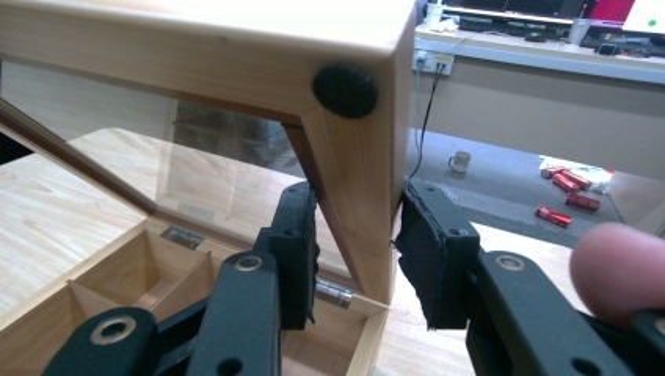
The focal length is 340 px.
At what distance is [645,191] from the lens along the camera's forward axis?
1607 millimetres

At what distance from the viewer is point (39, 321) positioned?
22.9cm

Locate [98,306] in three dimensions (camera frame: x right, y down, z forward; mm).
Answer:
(-167, 85, 241)

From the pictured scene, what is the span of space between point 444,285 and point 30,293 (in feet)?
1.327

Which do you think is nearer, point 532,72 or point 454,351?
point 454,351

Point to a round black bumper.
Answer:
(347, 90)

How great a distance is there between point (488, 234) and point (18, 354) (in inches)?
18.32

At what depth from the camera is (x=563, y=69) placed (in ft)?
4.214

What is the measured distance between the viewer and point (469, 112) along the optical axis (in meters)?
1.515

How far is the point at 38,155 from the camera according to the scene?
1.763 feet

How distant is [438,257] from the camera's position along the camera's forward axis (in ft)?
0.247

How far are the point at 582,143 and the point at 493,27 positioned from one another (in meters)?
0.657

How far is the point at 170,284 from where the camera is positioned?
0.331 m

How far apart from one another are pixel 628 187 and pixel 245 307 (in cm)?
228.7

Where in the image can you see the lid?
[353,188]

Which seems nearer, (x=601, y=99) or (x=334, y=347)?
(x=334, y=347)

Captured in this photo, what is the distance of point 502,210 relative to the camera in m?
1.689

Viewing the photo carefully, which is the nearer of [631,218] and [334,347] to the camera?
[334,347]

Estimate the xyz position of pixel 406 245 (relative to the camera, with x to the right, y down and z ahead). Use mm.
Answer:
(21, 16, 95)
